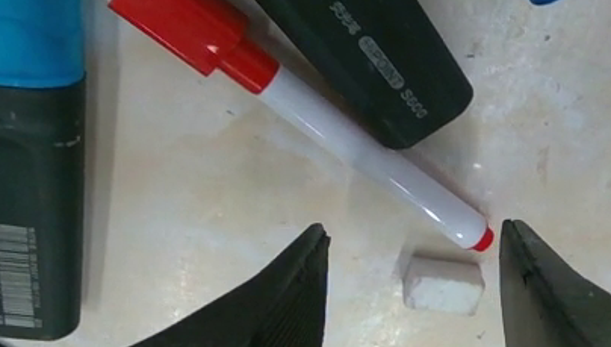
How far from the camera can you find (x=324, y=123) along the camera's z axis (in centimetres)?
14.5

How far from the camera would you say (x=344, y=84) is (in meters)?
0.139

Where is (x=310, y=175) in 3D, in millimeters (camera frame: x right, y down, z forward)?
(2, 0, 164)

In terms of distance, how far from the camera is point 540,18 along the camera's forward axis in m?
0.141

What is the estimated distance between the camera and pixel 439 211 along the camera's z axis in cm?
15.8

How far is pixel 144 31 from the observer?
0.440 feet

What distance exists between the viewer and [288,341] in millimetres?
96

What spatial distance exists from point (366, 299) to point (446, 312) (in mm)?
24

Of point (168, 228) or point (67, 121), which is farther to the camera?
point (168, 228)

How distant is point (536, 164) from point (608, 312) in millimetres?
79

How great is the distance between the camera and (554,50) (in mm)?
144

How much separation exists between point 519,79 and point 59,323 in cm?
12.8

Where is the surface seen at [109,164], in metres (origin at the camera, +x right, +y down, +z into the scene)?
(-0.045, -0.002, 0.164)

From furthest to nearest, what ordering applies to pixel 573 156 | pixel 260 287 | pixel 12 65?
pixel 573 156, pixel 12 65, pixel 260 287

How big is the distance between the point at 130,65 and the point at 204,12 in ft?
0.087

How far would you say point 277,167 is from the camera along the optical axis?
16.3 centimetres

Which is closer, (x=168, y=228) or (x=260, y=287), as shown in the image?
(x=260, y=287)

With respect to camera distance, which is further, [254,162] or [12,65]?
[254,162]

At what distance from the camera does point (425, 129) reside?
0.143 metres

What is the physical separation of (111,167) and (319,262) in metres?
0.063

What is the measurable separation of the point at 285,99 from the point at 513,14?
0.054m

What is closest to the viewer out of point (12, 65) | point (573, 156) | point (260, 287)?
point (260, 287)

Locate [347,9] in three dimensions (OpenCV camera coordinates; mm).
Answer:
(8, -32, 127)
